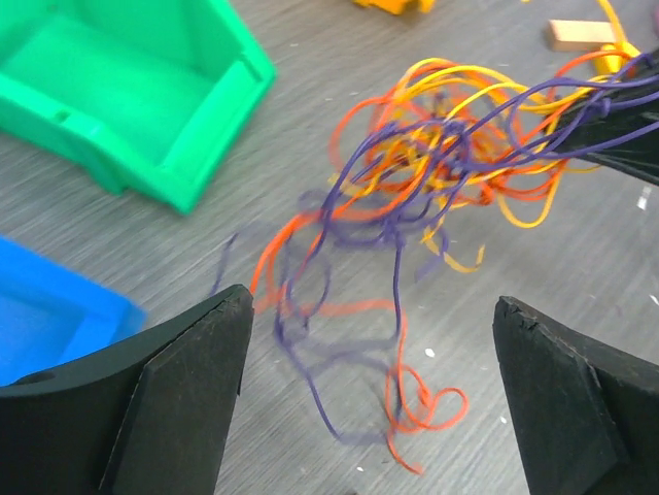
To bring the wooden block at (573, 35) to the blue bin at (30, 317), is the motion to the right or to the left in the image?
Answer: Left
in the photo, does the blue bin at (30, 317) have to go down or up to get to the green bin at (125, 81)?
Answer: Up
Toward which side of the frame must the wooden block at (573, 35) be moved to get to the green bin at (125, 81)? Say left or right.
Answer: Left
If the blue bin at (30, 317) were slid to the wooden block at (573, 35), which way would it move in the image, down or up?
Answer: Up
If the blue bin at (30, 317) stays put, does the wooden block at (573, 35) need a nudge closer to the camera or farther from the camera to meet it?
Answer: Closer
